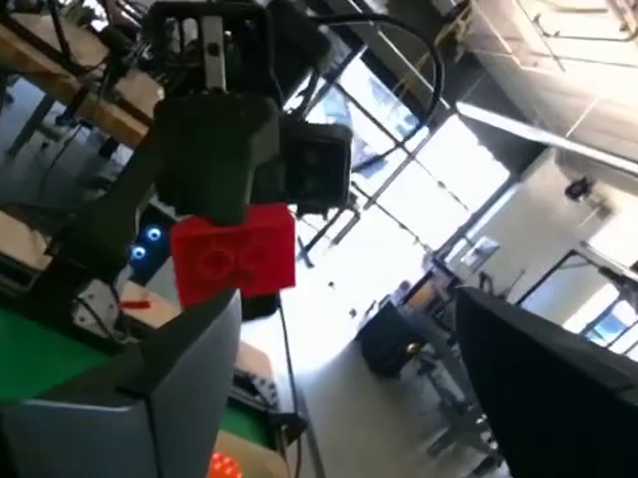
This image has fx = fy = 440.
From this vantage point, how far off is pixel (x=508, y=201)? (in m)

Around 4.80 m.

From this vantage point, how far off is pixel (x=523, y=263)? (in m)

Around 4.69 m.

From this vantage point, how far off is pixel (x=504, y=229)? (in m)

Around 4.78 m.

